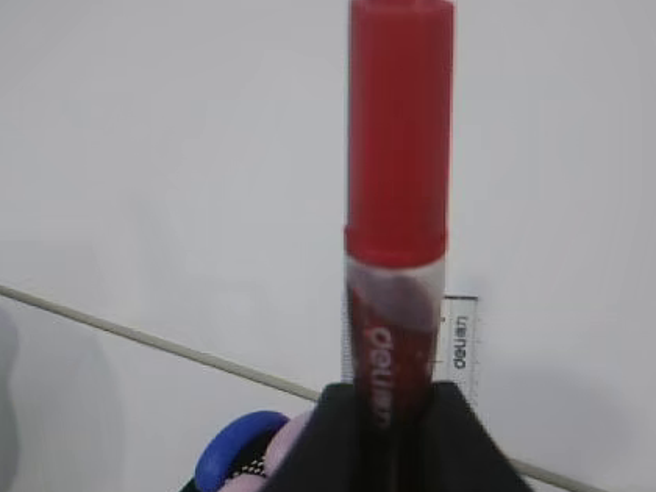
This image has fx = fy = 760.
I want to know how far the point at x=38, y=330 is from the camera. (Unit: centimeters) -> Approx. 35.8 centimeters
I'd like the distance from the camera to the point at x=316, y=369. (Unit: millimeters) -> Approx. 325 millimeters
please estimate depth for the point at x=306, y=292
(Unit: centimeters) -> Approx. 35.5 centimeters
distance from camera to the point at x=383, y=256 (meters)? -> Approx. 0.097 meters
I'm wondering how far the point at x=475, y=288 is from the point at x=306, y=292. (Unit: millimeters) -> Approx. 78 millimeters
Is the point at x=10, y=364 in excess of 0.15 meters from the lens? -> Yes
